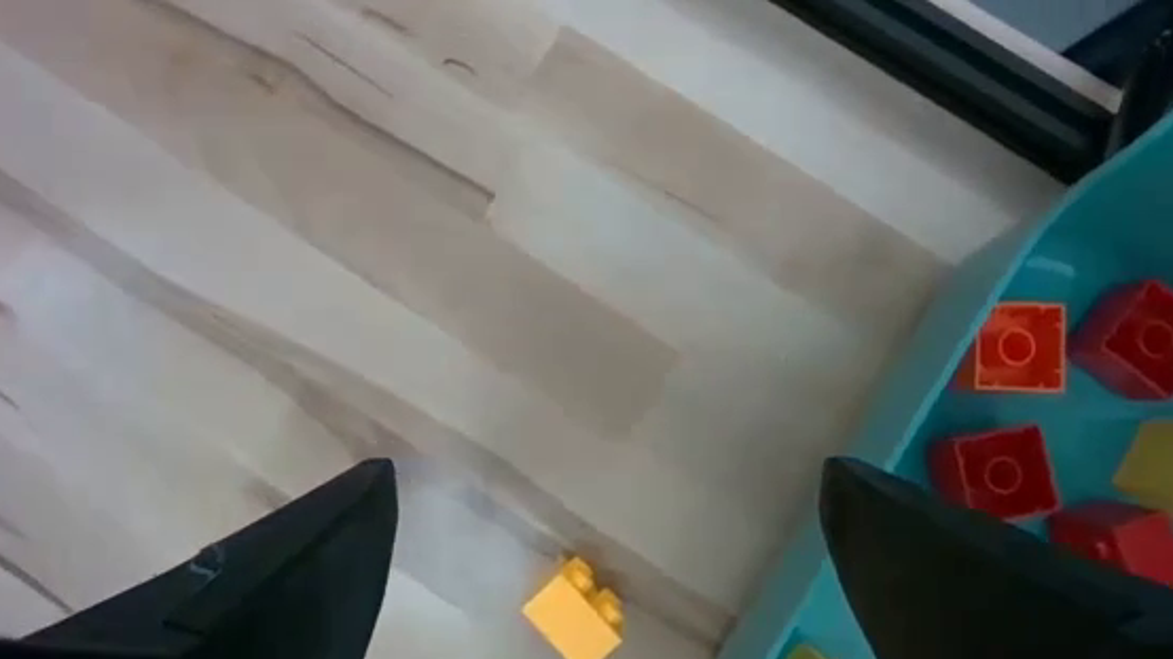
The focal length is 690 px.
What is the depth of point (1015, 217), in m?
0.271
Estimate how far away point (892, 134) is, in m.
0.274
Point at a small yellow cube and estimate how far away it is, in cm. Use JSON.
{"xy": [572, 607], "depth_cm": 23.7}
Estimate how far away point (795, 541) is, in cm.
25.8
